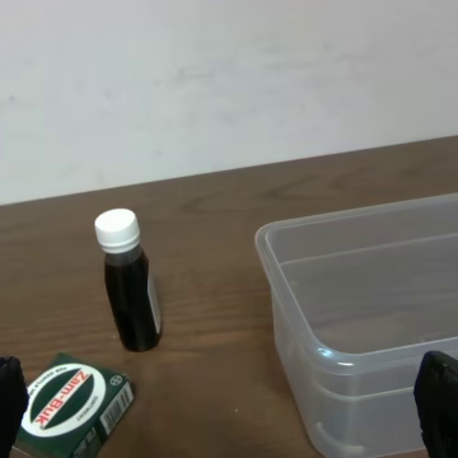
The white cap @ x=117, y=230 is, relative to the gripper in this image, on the left.
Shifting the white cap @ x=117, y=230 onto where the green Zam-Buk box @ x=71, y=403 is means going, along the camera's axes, 2.6 cm to the left, 11.6 cm down and 2.1 cm back.
